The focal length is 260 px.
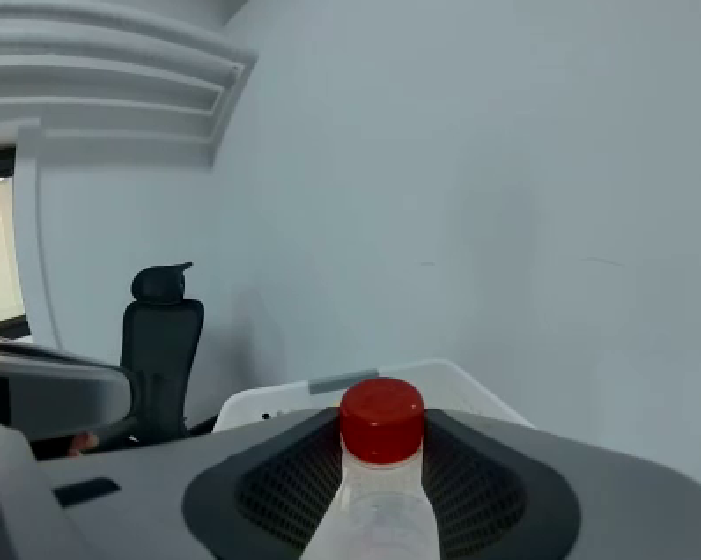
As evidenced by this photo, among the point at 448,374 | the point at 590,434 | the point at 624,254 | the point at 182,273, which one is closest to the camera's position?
the point at 448,374

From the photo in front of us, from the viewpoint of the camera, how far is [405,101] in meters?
0.650

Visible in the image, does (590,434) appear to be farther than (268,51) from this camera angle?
No

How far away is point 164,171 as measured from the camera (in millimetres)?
1206

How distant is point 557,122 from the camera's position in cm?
43.7

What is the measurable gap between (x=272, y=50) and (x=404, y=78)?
0.720m

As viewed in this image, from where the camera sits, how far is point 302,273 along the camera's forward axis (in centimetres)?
104.0

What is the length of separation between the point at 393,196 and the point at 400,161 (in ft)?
0.334

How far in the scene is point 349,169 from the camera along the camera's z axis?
813 mm

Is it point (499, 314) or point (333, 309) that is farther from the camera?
point (333, 309)

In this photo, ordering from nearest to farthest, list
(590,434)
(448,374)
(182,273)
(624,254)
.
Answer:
(448,374) → (624,254) → (590,434) → (182,273)

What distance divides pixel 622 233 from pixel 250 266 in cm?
136.3

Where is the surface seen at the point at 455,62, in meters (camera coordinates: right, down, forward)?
(0.255, -0.568, 0.542)

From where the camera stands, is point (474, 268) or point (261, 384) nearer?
point (474, 268)

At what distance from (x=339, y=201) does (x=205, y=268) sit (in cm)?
97.3

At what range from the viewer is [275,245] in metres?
1.111

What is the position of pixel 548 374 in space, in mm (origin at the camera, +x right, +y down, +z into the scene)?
(500, 246, 549)

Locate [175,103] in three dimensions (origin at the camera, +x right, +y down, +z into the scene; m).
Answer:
(-0.963, -0.932, 1.170)

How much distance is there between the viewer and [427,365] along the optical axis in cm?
29.8

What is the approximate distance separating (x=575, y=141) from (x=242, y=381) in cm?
190.9

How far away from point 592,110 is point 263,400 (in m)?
0.798

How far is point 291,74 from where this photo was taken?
35.17 inches

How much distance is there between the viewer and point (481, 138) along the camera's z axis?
552mm
